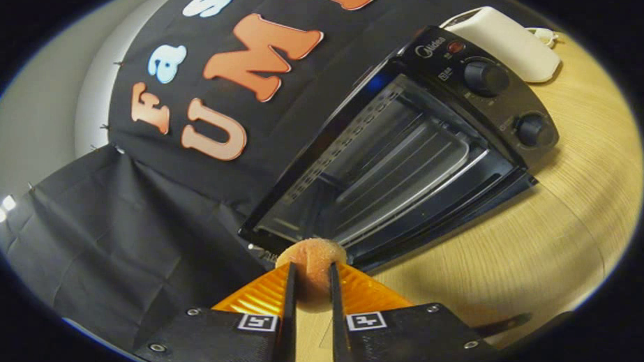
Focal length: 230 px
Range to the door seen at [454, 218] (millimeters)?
Close to 201 millimeters.
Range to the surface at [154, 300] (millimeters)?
504 millimeters.
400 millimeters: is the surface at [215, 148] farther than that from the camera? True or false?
true
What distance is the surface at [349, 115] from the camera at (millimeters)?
169 millimeters or so.
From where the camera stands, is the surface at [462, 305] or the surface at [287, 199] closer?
I'd say the surface at [462, 305].
